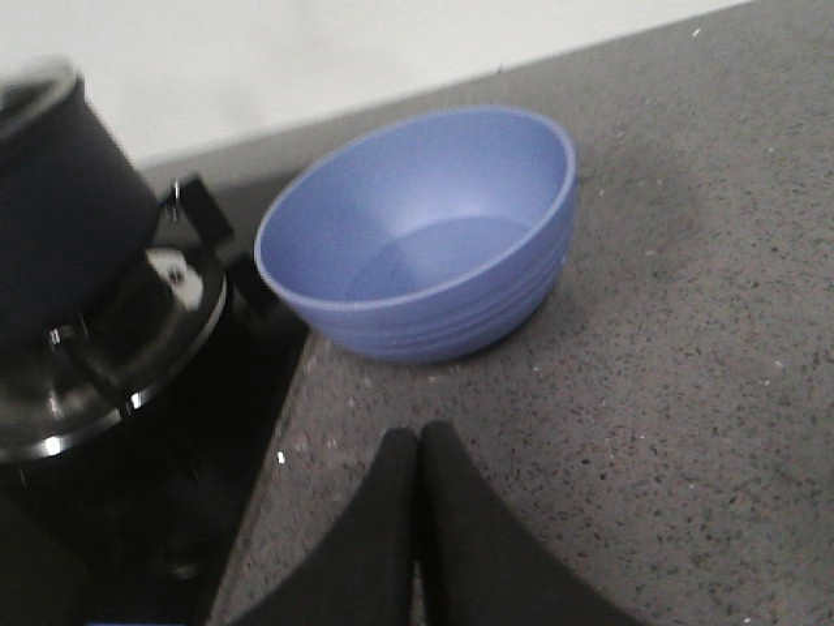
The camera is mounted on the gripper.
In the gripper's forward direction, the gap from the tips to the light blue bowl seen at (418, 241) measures 9.0 in.
